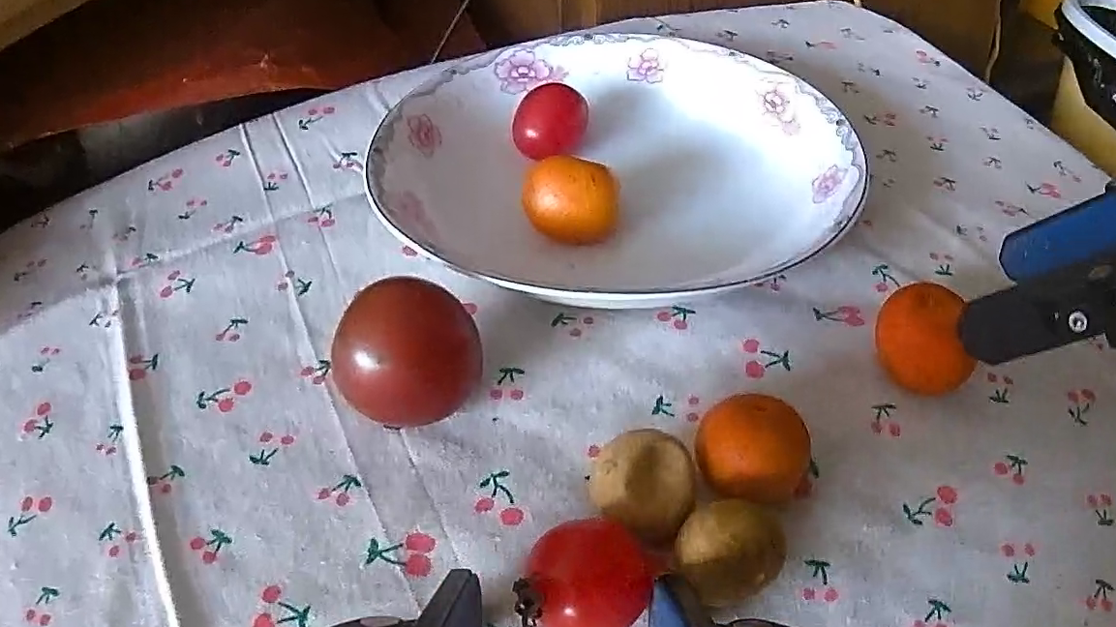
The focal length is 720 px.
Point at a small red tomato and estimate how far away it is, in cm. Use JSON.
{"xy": [588, 582], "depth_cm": 14.7}
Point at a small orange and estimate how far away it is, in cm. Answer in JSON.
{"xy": [569, 200], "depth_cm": 23.1}
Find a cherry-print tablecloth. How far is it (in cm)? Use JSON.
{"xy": [78, 428], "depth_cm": 20.7}
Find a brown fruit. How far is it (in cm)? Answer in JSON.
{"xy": [729, 551], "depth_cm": 16.0}
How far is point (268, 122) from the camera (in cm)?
30.7
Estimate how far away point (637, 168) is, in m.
0.277
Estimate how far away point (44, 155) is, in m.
0.278
